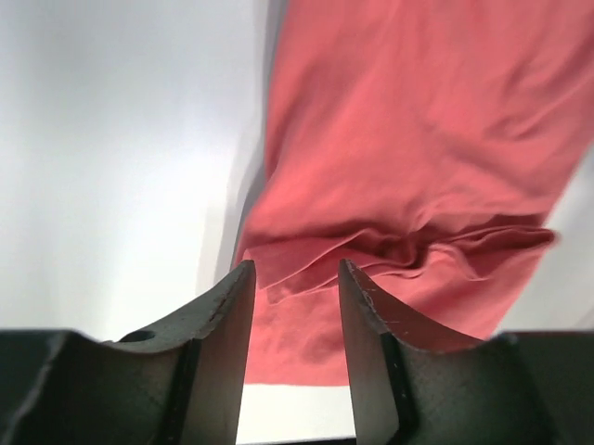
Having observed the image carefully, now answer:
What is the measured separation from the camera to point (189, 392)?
0.207 feet

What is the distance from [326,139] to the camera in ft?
0.69

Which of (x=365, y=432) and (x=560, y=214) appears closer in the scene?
(x=365, y=432)

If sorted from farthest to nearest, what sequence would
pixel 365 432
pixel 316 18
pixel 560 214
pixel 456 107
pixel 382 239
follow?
pixel 560 214 → pixel 382 239 → pixel 456 107 → pixel 316 18 → pixel 365 432

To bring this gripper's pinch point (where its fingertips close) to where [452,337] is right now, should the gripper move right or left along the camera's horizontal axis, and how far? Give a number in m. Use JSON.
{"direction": "right", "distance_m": 0.032}

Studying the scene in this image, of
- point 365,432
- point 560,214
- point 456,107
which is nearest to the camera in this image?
point 365,432

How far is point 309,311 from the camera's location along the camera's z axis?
0.906 ft

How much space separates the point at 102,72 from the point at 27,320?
177mm

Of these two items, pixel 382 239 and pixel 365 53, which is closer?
pixel 365 53

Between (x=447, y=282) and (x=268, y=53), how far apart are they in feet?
0.71

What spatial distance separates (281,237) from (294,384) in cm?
16.2

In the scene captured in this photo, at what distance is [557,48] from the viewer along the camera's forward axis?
0.21 m

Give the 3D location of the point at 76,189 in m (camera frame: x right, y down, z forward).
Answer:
(-0.123, -0.018, 0.197)

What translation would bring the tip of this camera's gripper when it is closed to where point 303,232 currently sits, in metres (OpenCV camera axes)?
(0.004, -0.012, 0.086)

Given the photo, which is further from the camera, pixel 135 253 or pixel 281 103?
pixel 135 253

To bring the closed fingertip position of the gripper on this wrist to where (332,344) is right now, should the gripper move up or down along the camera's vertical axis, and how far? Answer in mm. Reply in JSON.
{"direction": "down", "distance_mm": 85}

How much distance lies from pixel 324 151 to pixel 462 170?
0.10m

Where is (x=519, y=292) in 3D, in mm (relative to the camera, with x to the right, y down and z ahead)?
(184, 59, 302)

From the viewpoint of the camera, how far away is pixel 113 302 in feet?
0.81

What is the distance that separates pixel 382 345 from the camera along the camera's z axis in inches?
2.92

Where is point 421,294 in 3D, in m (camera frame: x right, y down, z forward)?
(0.098, 0.058, 0.292)

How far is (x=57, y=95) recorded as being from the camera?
173 mm

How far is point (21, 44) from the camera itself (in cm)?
16.0

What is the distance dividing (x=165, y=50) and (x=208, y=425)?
16.4cm

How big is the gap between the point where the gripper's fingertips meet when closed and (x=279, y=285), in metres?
0.10

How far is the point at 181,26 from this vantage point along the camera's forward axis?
0.17 m

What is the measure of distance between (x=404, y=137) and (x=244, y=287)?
0.15 meters
